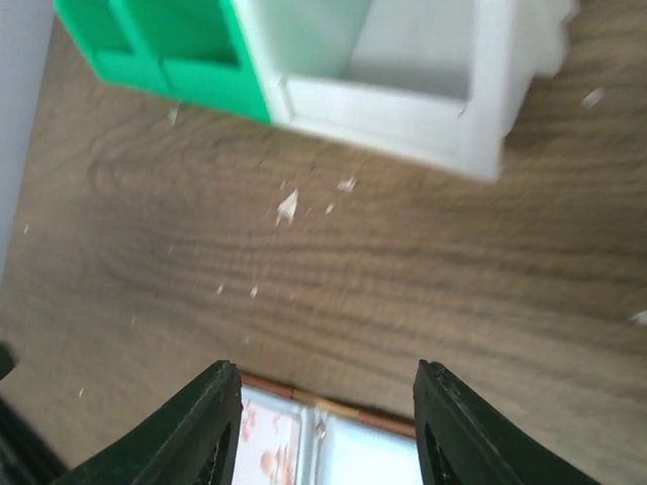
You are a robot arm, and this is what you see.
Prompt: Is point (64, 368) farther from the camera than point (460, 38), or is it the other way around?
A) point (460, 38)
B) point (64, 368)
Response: B

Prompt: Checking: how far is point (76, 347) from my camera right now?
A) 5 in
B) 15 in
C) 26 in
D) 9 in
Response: B

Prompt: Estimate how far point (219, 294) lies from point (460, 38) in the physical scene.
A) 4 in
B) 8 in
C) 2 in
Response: B

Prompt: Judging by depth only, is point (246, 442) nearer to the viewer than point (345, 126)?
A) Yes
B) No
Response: B

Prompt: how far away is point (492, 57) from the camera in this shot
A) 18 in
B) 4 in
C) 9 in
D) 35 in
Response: B

